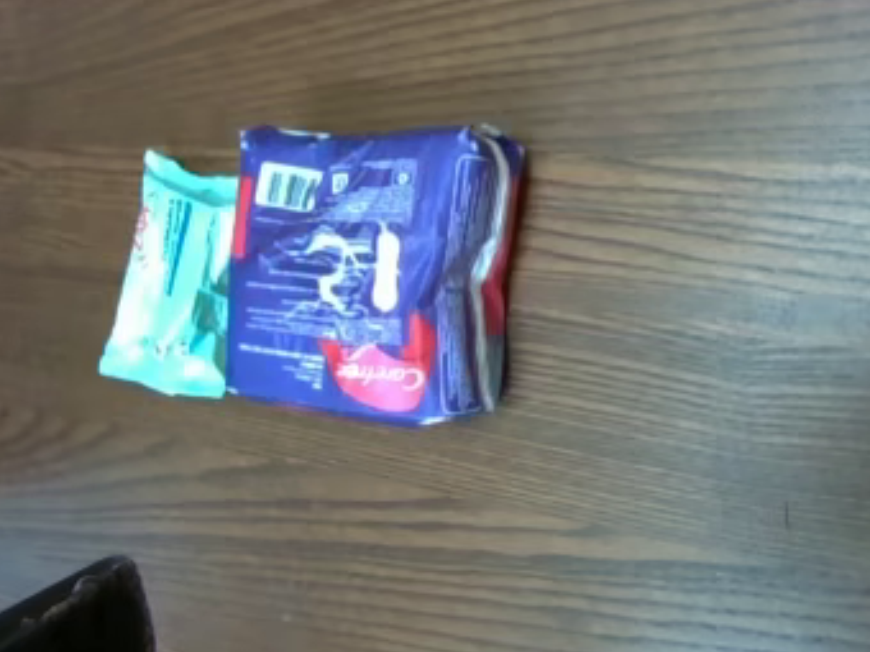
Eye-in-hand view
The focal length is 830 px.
For an arm entering from the right edge of the camera's view, which of the green packet located at [162, 351] or the purple packet located at [374, 218] is first in line?
The purple packet.

If the wrist camera were rolled a full turn about its viewing axis before the shot, which side of the purple packet located at [374, 218] would the green packet located at [162, 351] appear on, right or left?
Left.

